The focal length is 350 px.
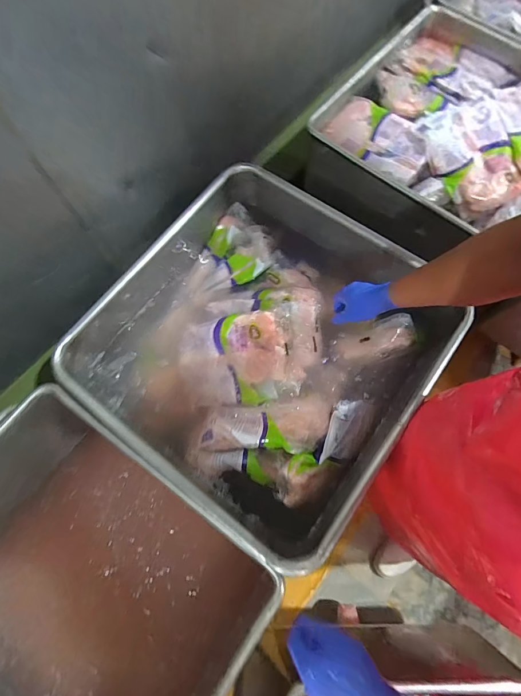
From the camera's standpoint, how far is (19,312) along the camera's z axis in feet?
2.655

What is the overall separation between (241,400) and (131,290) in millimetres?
414

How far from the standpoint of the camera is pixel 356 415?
802mm

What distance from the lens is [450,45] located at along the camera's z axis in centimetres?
109.0

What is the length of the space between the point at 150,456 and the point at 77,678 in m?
0.671

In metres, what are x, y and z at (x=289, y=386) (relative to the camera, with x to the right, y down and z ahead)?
(0.068, 0.091, 0.833)

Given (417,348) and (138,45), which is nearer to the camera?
(138,45)

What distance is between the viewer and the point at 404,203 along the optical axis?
935 millimetres

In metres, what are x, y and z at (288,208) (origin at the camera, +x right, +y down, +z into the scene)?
(0.072, -0.355, 0.903)

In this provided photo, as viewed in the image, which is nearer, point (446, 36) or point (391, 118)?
point (391, 118)

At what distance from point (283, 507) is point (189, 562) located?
1.246ft

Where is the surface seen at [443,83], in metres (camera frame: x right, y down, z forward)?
(0.536, -0.771, 1.034)

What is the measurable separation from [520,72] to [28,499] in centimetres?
186.0

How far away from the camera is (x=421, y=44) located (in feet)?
3.589

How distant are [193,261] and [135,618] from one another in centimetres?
92.0

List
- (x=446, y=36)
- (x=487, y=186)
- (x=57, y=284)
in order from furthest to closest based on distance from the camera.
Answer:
(x=446, y=36) > (x=487, y=186) > (x=57, y=284)

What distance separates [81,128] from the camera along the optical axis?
62.7 centimetres

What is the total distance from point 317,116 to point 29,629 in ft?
4.971

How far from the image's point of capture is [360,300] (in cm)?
64.0

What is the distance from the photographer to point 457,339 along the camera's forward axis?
72.2 centimetres

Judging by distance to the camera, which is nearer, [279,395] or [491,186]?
[279,395]

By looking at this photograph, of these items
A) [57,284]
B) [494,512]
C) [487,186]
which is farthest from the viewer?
[487,186]

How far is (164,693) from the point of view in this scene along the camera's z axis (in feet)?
2.692
